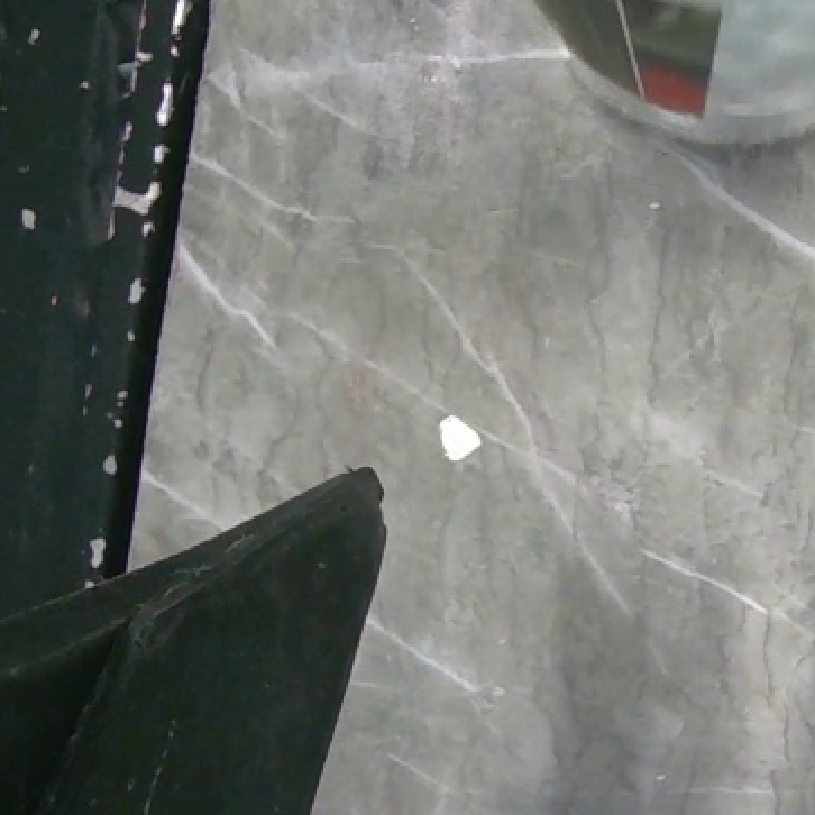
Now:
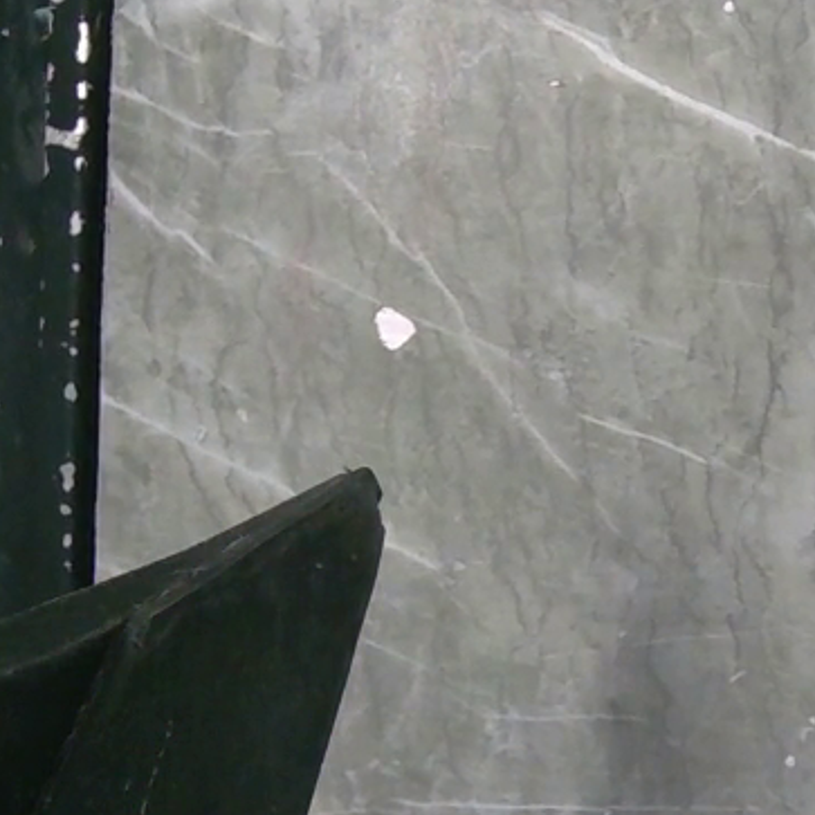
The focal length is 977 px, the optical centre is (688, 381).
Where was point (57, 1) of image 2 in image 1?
[143, 58]
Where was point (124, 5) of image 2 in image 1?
[213, 71]
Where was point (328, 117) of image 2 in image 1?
[414, 212]
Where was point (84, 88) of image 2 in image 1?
[160, 152]
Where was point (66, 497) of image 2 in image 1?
[93, 573]
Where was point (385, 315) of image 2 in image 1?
[450, 424]
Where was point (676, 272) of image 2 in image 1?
[759, 415]
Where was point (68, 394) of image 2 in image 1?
[107, 466]
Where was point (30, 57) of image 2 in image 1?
[108, 113]
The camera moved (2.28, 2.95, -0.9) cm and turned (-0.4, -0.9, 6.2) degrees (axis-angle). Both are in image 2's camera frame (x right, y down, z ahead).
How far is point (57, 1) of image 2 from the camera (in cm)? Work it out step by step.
Match in image 1: (143, 58)
Lens distortion: too large to triangulate
Estimated depth ~ 23.1 cm
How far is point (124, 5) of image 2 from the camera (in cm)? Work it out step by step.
Match in image 1: (213, 71)
Lens distortion: small
Without the rotation = (213, 71) rotated by (0.4, 0.9, -6.2) degrees = (200, 118)
Disparity in y = 118 - 5 = 113 px
Pixels from centre = 118 - 381 = -263 px
Depth = (focal length * move down - pixels from centre * move ahead) / disparity = (977 * 2.95 - (-263) * (-0.9)) / 113 = (2882.15 - 236.7) / 113 = 2645.45 / 113 = 23.4 cm
